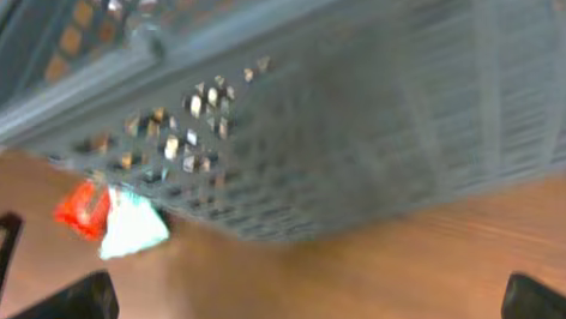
What's the distance from my viewpoint to pixel (493, 266)? Report lengths in inches.
Answer:
12 inches
Which object lies further away from the lens, pixel (174, 194) or pixel (266, 54)?
Answer:
pixel (174, 194)
I'd like to know the distance between pixel (174, 194) and pixel (506, 277). Report lengths in inches.
Answer:
10 inches
What depth would a depth sensor at the camera report for pixel (498, 199)? Report lengths in inches.
Answer:
13 inches
